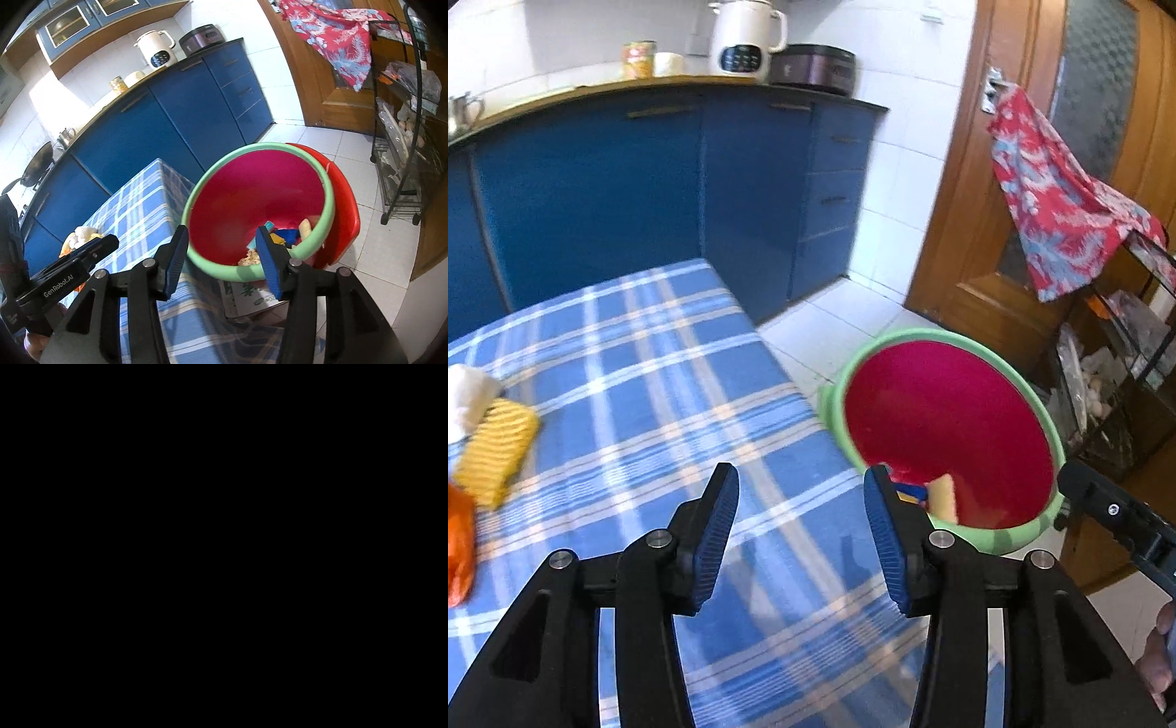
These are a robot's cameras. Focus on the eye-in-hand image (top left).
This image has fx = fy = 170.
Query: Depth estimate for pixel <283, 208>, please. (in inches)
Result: ~15.9 in
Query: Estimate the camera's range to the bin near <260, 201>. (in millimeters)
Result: ~404 mm
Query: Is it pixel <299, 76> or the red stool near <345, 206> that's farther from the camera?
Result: Pixel <299, 76>
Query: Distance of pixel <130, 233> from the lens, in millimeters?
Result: ~292 mm
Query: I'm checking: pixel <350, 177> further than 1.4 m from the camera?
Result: No
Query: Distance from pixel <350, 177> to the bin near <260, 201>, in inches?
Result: ~26.4 in
